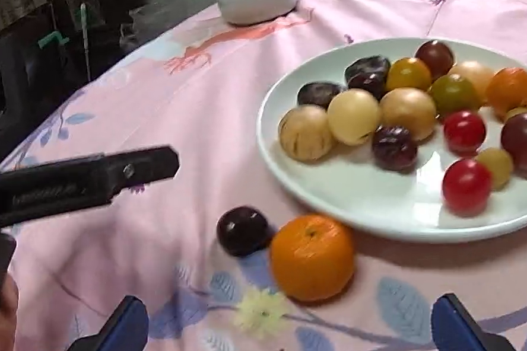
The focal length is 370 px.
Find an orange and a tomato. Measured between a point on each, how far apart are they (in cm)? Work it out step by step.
Orange: at (311, 254), depth ≈ 18.1 cm
Tomato: at (466, 184), depth ≈ 19.7 cm
Difference in the image plane ≈ 9.9 cm
Depth difference = 19.7 - 18.1 = 1.6 cm
Straight-line distance = √(difference in the image plane² + depth difference²) = √(9.9² + 1.6²) = 10.0 cm
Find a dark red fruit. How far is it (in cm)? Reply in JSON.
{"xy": [463, 130], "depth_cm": 23.4}
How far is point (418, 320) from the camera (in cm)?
17.7
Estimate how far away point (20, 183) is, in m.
0.115
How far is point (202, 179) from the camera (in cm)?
29.0
